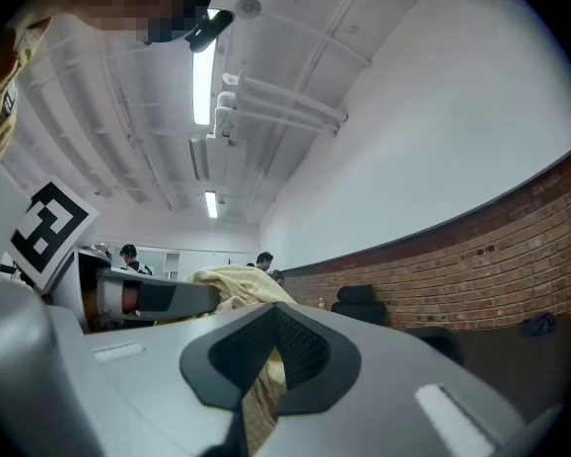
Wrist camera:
1. Which one is closer up, point (304,115) or point (187,195)?
point (304,115)
2. Estimate depth: point (185,141). (Unit: meters) Leave out the unit.
2.05
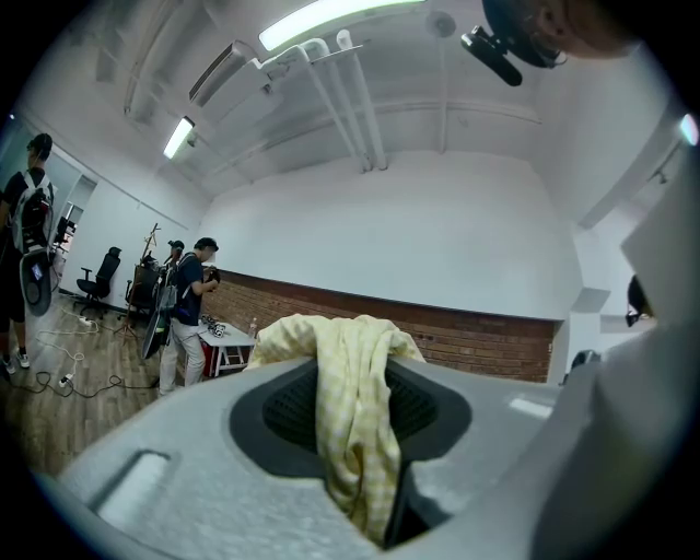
3. Which one is closer up, point (328,222) or point (427,314)?
point (427,314)
4. Estimate depth: point (258,187). (Unit: meters) Leave out the unit.
2.36
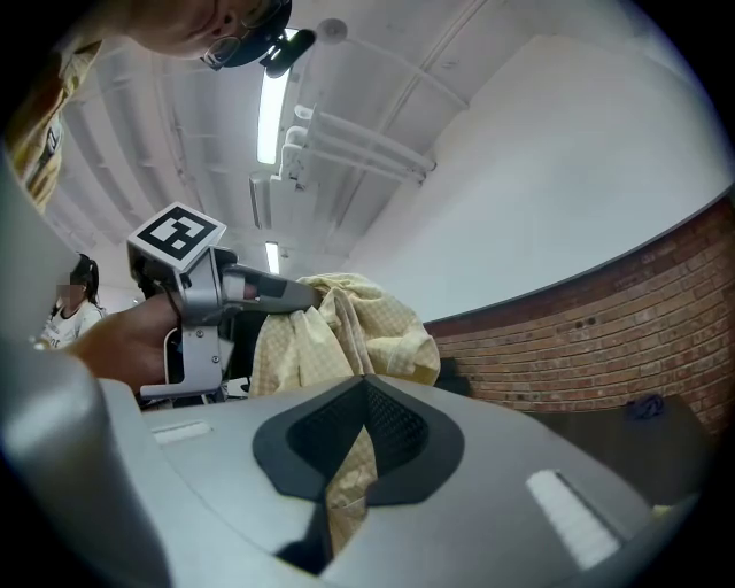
5. Which one is closer up, point (348,213) or point (513,273)?
point (513,273)
6. Estimate depth: point (239,245). (Unit: meters) Leave out the unit.
3.28
